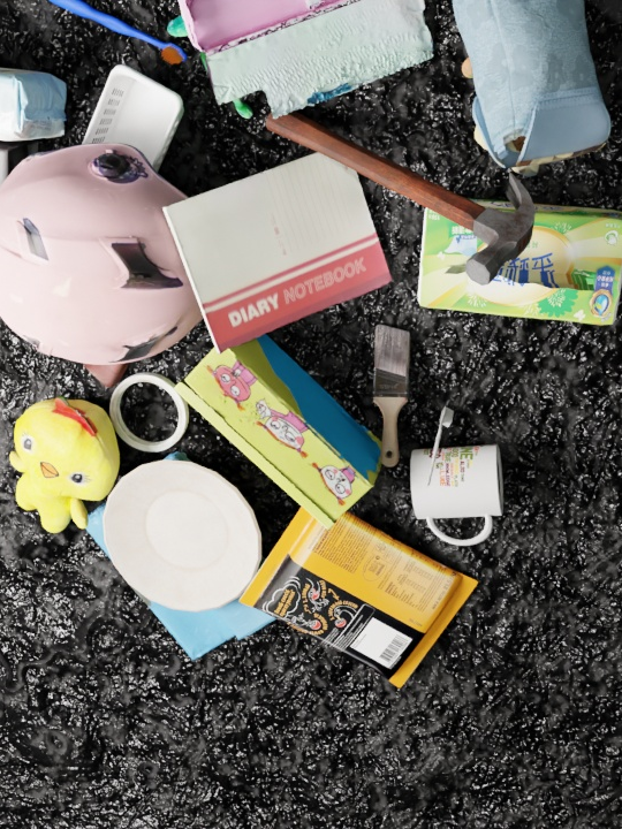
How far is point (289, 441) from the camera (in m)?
1.084
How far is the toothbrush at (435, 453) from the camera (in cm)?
106.1
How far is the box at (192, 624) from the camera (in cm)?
125.8
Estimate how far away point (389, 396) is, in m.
1.114
